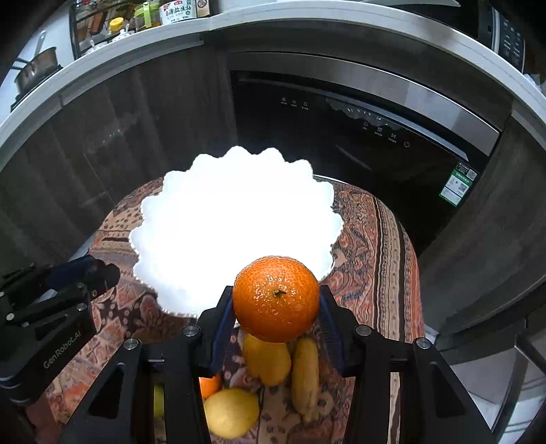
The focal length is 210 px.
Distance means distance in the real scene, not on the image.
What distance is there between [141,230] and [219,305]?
23.1 cm

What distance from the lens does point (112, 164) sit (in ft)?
1.14

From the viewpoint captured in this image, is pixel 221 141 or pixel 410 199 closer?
pixel 410 199

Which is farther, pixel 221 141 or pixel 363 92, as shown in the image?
pixel 221 141

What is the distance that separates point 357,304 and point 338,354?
20.0 cm

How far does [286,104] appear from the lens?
1.299 ft

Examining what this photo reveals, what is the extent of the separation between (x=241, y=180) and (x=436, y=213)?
381mm

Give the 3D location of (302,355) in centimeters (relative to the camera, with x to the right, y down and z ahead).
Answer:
(2.7, 12.6, 19.5)

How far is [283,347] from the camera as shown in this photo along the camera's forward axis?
19.9 centimetres

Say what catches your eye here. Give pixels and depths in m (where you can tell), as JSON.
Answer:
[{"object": "plate", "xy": [235, 225], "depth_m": 0.319}, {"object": "lemon", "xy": [230, 412], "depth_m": 0.139}, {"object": "white counter", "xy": [102, 57]}, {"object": "built-in appliance", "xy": [358, 136], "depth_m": 0.348}, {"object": "banana", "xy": [305, 372], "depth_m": 0.182}]

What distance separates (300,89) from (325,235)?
1.013 ft

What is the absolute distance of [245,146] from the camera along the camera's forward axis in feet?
1.92

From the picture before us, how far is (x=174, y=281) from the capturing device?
250mm

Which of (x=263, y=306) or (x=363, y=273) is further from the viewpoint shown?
(x=363, y=273)

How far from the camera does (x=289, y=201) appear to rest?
31.9cm

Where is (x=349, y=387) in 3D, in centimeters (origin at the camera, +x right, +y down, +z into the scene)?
(8.3, 17.3, 18.4)

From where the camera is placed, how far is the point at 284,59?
31.1 centimetres

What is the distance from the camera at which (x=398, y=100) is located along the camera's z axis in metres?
0.24
